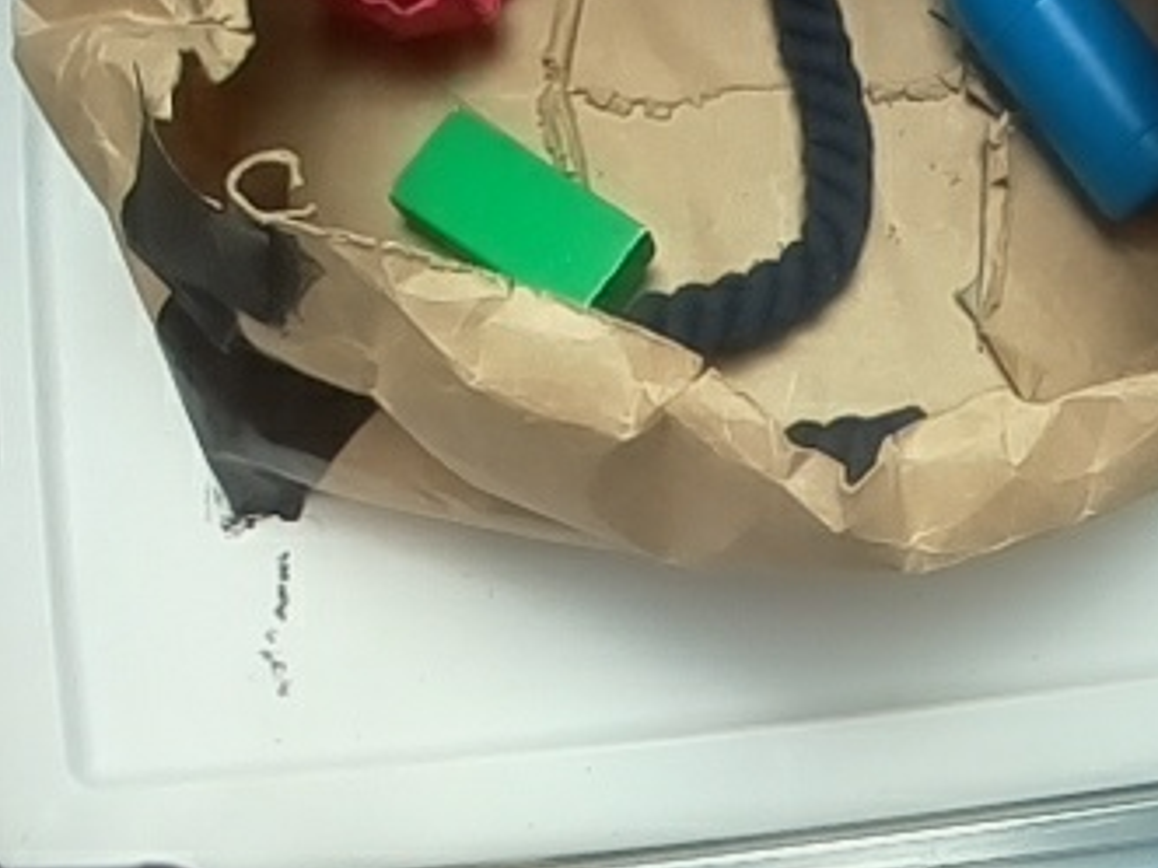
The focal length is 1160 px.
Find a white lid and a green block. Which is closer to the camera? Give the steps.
White lid: at (760, 673), depth ~ 31.1 cm
Green block: at (523, 204), depth ~ 27.3 cm
Compare the depths: 27.3 < 31.1
Answer: green block
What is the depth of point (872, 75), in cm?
29.4
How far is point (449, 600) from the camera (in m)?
0.32
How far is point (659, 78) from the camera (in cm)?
29.7
